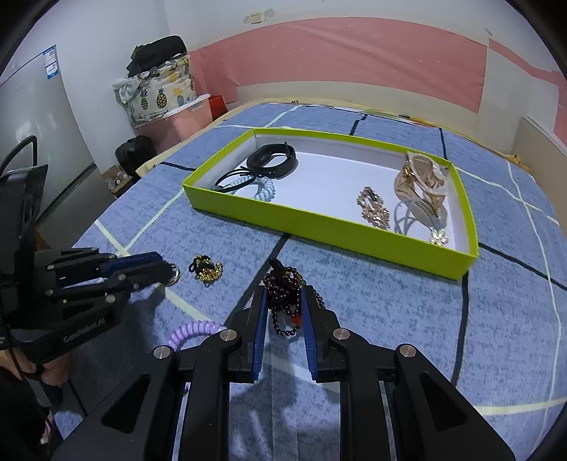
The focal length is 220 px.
Operator: Need the camera-distance difference: the point at (124, 202) minus the point at (445, 165). Tell me briefly.
Robot: Depth difference is 0.070 m.
Operator: need distance the point at (379, 332) to the point at (445, 165)
Tell me briefly.
Robot: approx 0.214 m
Operator: Find the depth of the point at (312, 202). Tell me briefly.
Robot: Around 0.210 m.
Operator: If I'm looking through this camera, how far away is the point at (160, 90)? Tell me briefly.
Robot: Approximately 0.931 m.
Operator: Need to know if the point at (218, 411) is further from the camera than the point at (379, 332). (Y/N)
Robot: N
Operator: The point at (158, 338) — depth? Tell me briefly.
Robot: Looks like 0.132 m.
Operator: What is the distance between the point at (124, 202) and the point at (158, 338), measured point to point? Tell me briefly.
Robot: The distance is about 0.240 m.
